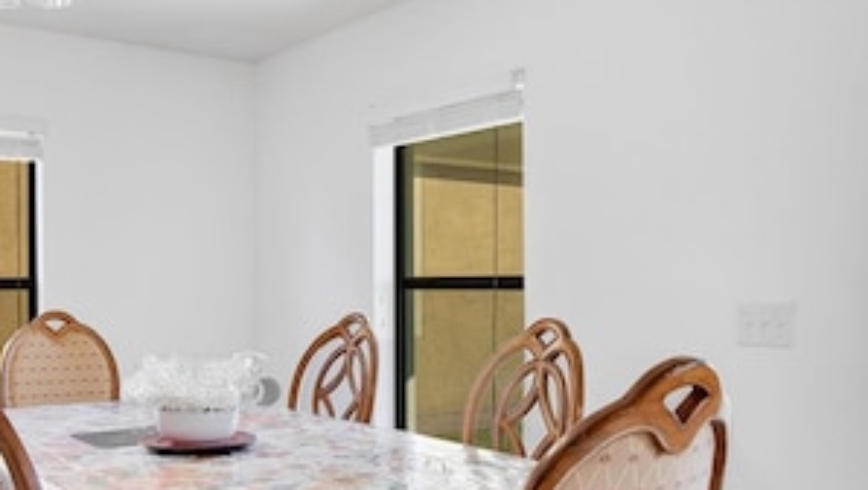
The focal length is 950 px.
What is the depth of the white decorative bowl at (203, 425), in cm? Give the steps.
Endpoints: (155, 425), (240, 425)
True size ≈ 20.7 cm
Apparent size = 240 - 155 = 85 px
Depth = focal length * true size / apparent size = 950 * 20.7 / 85 = 231.4 cm
